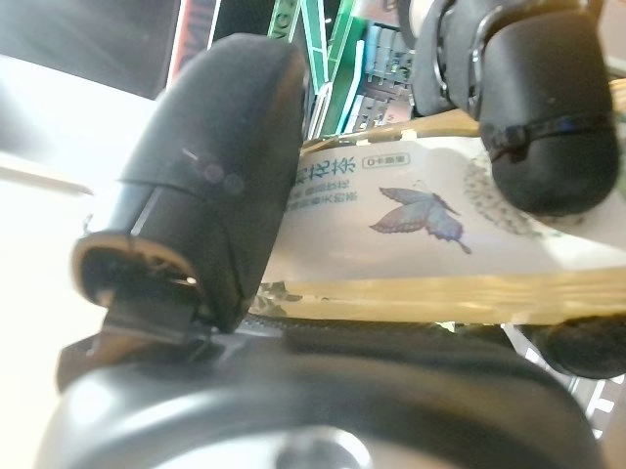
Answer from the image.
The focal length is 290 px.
how far away is the spot at pixel (119,351) from the camera in this shot
I need it in cm. -> 5.4
